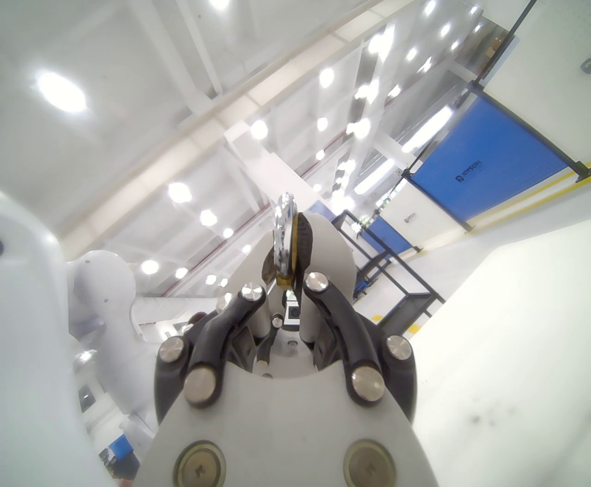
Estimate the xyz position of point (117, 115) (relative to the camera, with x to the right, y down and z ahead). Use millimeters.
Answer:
(-1704, -1124, 2025)

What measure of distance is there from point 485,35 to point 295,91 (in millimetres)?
3534

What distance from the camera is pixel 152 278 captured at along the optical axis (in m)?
4.037

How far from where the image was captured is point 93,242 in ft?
7.494

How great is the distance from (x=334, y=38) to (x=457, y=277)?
10.084 ft

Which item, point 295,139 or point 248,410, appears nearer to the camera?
point 248,410

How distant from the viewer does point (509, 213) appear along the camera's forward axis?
2.273 meters

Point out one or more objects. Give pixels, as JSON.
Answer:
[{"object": "padlock", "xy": [284, 229]}]

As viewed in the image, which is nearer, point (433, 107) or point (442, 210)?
point (442, 210)

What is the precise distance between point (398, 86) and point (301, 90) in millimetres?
2123

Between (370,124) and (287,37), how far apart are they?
2.136 m

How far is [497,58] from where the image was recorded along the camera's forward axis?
1.501 meters

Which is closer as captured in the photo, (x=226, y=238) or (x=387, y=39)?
(x=387, y=39)

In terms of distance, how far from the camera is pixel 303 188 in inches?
108.02

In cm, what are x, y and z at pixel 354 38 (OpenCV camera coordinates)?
(71.7, -232.7, 256.4)

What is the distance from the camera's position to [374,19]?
257.3cm

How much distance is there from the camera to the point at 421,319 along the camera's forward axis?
1.876 meters

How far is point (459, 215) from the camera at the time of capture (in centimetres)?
303.4
